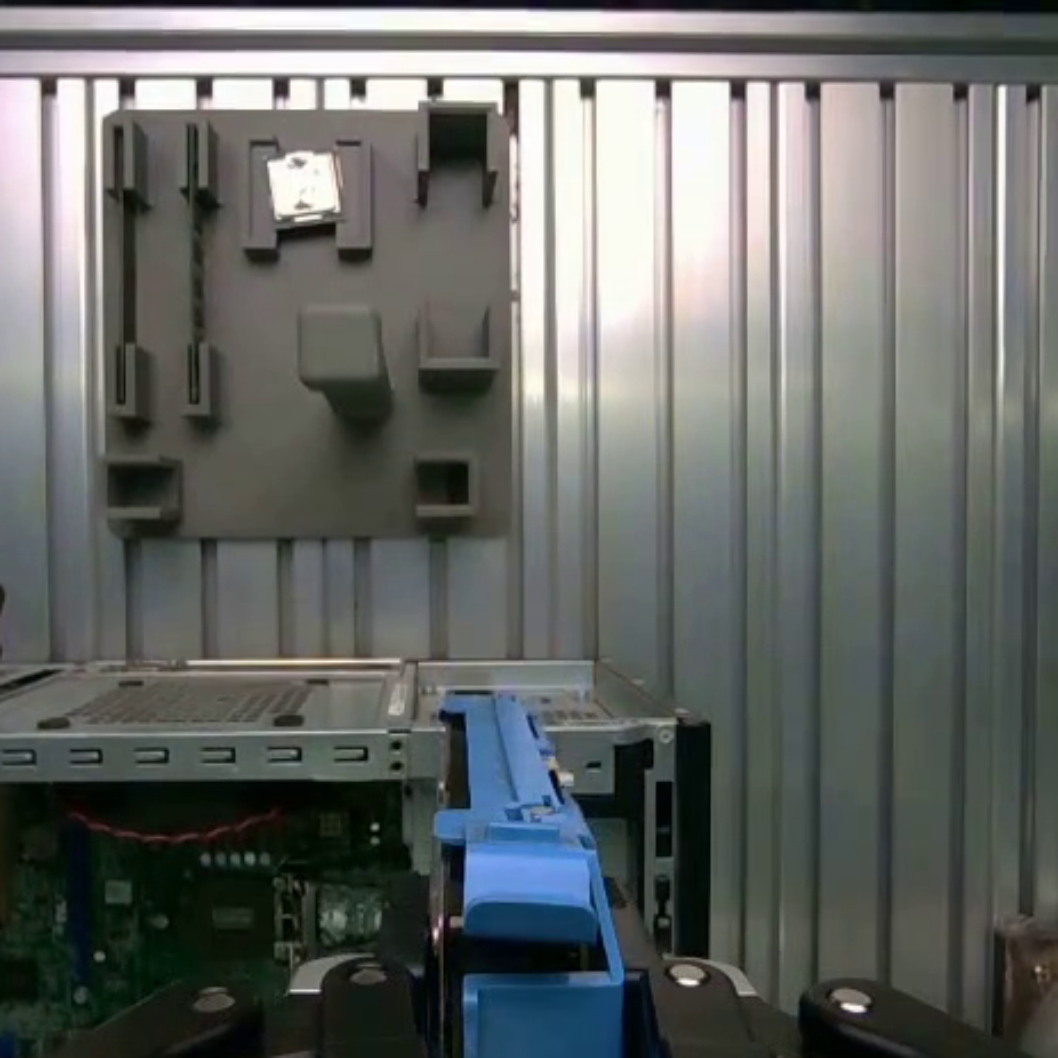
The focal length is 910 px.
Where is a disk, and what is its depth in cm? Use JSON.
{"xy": [515, 892], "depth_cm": 12.1}
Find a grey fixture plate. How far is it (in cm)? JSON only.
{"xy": [307, 318], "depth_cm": 32.3}
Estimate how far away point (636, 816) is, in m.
0.312
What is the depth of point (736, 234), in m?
0.475
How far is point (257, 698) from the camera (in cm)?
35.6
